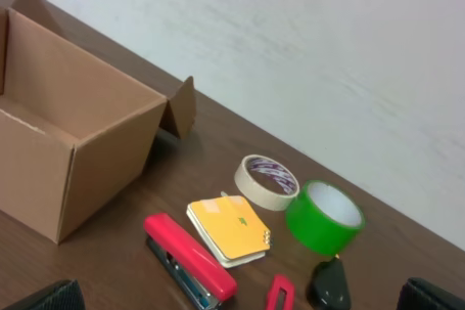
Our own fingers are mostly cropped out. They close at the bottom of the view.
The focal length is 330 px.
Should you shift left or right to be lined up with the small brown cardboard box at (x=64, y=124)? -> From what I can see, left.
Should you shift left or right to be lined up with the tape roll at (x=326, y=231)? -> From what I can see, right.
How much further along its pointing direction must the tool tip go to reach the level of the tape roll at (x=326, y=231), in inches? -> It's 10.2 inches.
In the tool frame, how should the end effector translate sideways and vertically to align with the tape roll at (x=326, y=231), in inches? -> Move 4.0 inches right and 5.6 inches down.
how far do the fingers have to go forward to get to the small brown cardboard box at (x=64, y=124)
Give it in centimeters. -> 29.9 centimeters or so.
